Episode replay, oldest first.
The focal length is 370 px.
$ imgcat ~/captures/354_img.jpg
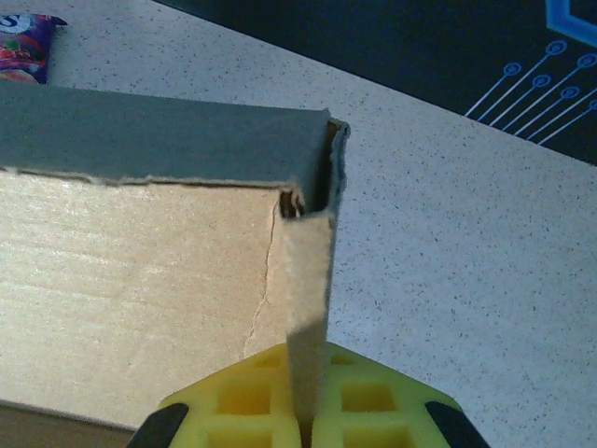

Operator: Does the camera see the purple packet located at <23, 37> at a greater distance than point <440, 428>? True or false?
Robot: true
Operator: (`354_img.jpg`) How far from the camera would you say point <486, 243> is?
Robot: 43 centimeters
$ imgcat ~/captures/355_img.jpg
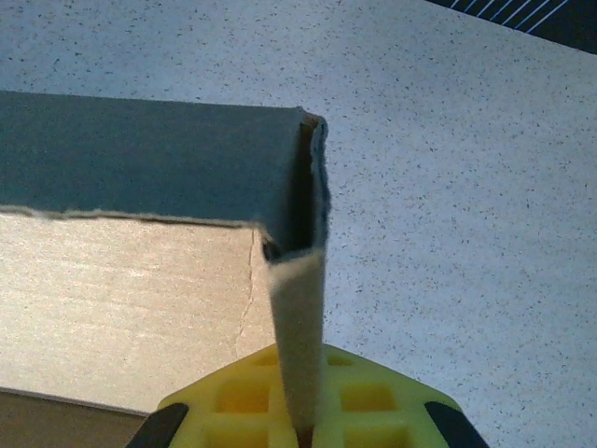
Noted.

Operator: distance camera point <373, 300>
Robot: 36 centimeters
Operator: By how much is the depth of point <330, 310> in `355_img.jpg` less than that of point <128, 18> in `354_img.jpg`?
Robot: 8 centimeters
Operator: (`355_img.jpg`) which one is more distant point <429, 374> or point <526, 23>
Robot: point <526, 23>
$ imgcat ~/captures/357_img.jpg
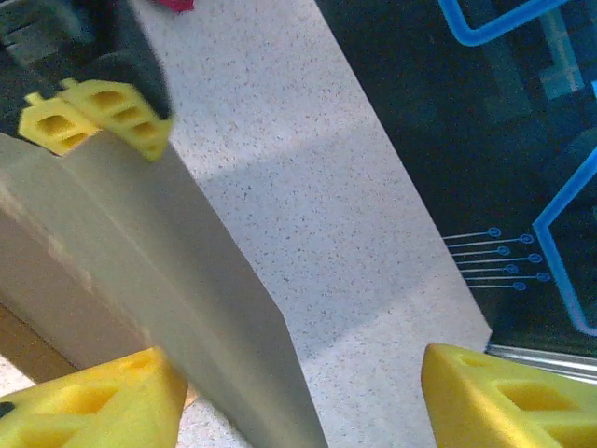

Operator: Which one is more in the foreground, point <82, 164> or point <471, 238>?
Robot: point <82, 164>
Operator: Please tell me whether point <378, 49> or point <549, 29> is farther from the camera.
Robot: point <378, 49>
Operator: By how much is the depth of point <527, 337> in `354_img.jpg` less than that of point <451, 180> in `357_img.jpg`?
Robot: 14 centimeters
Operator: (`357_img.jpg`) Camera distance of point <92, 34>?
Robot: 10 centimeters
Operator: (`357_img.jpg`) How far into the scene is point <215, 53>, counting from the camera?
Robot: 38 centimeters
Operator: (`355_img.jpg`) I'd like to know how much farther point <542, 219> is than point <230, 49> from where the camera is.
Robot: 6 centimeters
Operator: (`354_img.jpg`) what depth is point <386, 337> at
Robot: 37 centimeters
